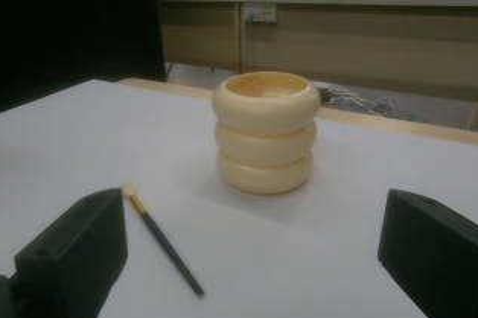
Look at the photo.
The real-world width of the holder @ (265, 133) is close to 10 cm.
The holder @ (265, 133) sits 29 cm from the camera.
